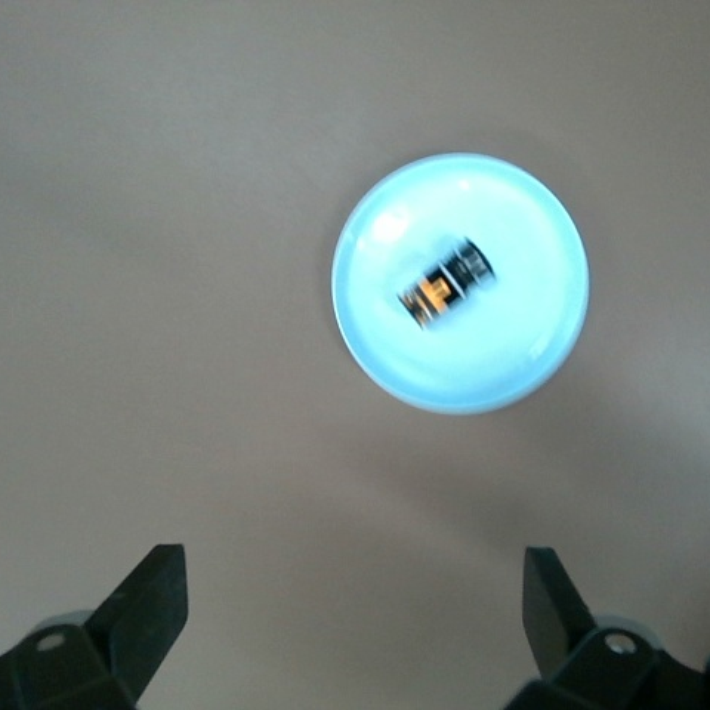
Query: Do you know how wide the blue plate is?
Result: Best guess: 0.188 m.
